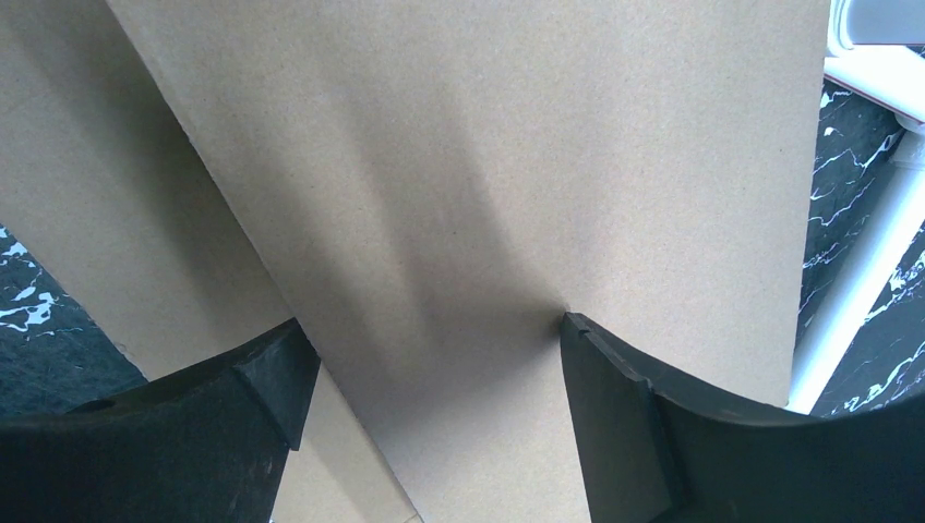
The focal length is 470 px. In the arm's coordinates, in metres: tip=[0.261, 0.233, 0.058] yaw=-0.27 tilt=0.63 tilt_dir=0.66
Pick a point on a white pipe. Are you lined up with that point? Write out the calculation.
White pipe: at (897, 217)
Spot straight below the gripper: (438, 322)
Offset right in the picture ≈ 0.311 m
Offset up in the picture ≈ -0.008 m, ignoring height (the point only appears above the landing spot because of the viewpoint)
Picture right, in the arm's axes = (cos(yaw), sin(yaw)) = (cos(-0.27), sin(-0.27)) = (0.964, -0.267)
Picture up, in the arm's axes = (-sin(yaw), cos(yaw)) = (0.267, 0.964)
Move = offset right × picture right + offset up × picture up = 0.311 × (0.964, -0.267) + (-0.008) × (0.267, 0.964) = (0.298, -0.091) m
Target = tip + move = (0.261, 0.233) + (0.298, -0.091) = (0.559, 0.142) m
Length of the move = √(0.298² + (-0.091)²) = 0.312 m
Lined up (within 0.02 m)? 0.312 ≥ 0.02, so no
